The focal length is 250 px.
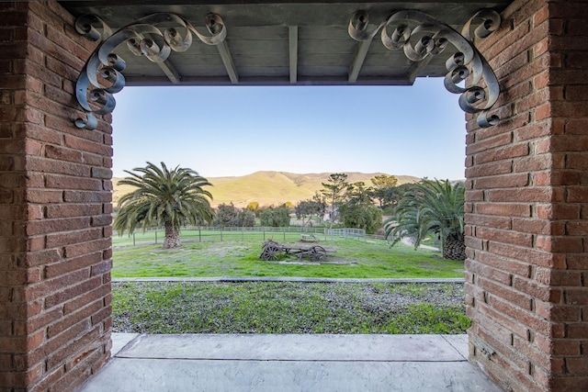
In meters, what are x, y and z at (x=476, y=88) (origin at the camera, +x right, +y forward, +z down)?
(0.92, 1.26, -0.54)

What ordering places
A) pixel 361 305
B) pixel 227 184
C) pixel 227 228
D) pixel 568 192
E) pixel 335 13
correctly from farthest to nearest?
pixel 227 184 → pixel 227 228 → pixel 361 305 → pixel 335 13 → pixel 568 192

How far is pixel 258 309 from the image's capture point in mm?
2885

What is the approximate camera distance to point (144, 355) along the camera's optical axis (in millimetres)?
1654

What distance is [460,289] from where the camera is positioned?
12.3ft

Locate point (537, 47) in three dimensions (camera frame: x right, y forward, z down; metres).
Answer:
(1.05, 1.07, -0.64)

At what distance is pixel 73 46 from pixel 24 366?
4.99 feet

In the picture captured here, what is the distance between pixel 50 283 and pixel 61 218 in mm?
296

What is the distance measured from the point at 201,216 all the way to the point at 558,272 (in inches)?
370

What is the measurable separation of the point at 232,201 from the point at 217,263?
1226cm

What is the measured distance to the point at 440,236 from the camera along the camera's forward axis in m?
6.81

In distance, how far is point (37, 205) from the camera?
1.08 metres

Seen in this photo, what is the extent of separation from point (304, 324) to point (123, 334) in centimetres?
155

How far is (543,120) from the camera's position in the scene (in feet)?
3.41

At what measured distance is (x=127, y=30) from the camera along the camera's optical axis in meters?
1.24

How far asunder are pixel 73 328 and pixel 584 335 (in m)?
2.31

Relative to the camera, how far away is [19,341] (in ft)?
3.38

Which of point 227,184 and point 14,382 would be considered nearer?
point 14,382

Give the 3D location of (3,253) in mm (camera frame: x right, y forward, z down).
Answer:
(-1198, 1022, 238)

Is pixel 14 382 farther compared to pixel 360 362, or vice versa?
pixel 360 362

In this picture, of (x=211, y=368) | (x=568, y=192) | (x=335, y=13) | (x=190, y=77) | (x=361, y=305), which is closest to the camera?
(x=568, y=192)

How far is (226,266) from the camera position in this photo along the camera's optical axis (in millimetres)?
6359

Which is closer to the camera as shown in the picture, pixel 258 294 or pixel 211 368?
pixel 211 368
